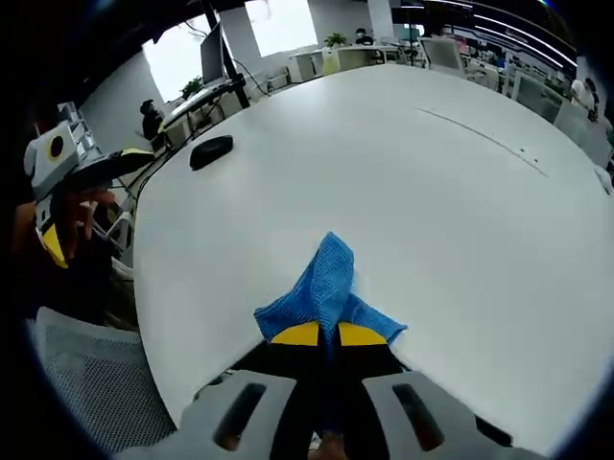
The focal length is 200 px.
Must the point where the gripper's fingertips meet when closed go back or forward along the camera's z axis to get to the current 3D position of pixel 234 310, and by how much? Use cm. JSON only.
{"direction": "forward", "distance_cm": 2.5}

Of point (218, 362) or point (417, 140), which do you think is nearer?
point (218, 362)

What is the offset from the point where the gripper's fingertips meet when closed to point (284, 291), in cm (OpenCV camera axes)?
(-3.7, -0.7, 2.8)

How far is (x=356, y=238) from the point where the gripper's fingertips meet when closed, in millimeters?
71

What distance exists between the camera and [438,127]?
0.26 meters

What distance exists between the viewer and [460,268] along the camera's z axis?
133 mm

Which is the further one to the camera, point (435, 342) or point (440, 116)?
point (440, 116)

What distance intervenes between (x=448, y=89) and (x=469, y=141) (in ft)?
1.30

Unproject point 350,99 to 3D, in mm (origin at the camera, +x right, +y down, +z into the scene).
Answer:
(80, -311, 394)

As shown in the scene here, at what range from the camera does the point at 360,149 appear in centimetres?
25.2

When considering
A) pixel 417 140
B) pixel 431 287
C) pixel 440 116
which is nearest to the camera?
pixel 431 287

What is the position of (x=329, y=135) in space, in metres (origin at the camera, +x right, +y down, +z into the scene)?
(0.021, -0.152, 0.292)

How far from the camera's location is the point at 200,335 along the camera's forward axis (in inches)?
5.59

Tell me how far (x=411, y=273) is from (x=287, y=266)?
102 millimetres

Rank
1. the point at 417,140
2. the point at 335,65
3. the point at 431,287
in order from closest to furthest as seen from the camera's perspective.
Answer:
the point at 431,287 < the point at 417,140 < the point at 335,65

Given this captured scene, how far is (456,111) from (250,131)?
0.46 meters

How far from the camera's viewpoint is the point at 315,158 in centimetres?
25.8

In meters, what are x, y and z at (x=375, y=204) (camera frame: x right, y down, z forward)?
(0.058, -0.027, 0.190)

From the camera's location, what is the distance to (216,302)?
6.30 inches

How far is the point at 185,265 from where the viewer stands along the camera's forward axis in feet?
0.64

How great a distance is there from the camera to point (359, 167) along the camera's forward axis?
0.23 meters

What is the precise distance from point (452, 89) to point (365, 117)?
1.467 feet

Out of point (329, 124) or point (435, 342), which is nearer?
point (435, 342)

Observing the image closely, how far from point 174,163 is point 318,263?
53.6cm

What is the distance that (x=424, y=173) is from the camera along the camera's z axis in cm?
20.3

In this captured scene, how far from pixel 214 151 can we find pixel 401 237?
14.07 inches

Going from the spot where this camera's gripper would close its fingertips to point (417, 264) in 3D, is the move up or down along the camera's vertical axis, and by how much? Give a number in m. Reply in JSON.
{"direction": "up", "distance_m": 0.030}
